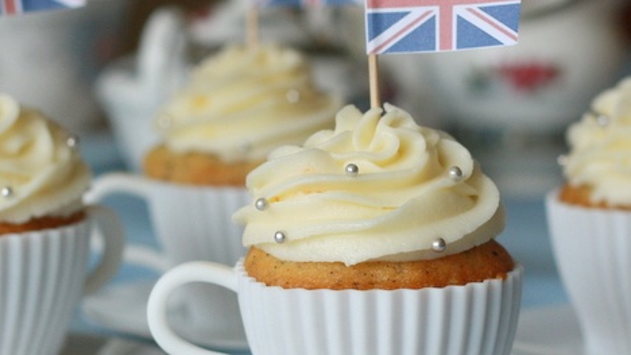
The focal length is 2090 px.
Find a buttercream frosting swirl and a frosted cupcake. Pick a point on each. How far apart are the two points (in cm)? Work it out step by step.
Buttercream frosting swirl: pixel (371, 193), depth ≈ 52.8 cm
Frosted cupcake: pixel (367, 294), depth ≈ 51.6 cm
Offset across the image ≈ 2.5 cm
Depth offset = 52.8 − 51.6 = 1.2 cm
Straight-line distance = √(offset across the image² + depth offset²) = √(2.5² + 1.2²) = 2.8 cm
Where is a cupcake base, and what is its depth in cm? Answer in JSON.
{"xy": [382, 270], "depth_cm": 52.1}
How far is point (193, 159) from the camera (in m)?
0.712
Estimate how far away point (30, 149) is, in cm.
60.3
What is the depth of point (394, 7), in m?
0.552
